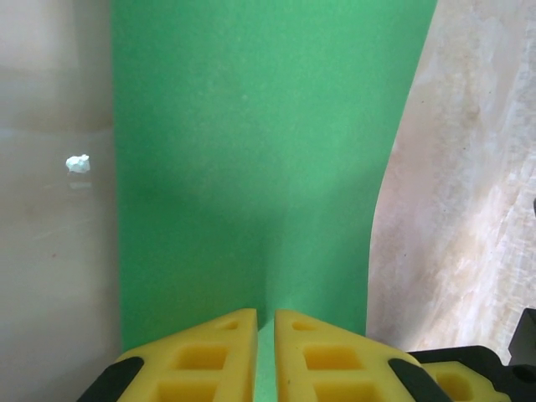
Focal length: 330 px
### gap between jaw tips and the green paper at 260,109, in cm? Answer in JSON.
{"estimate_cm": 6.0}

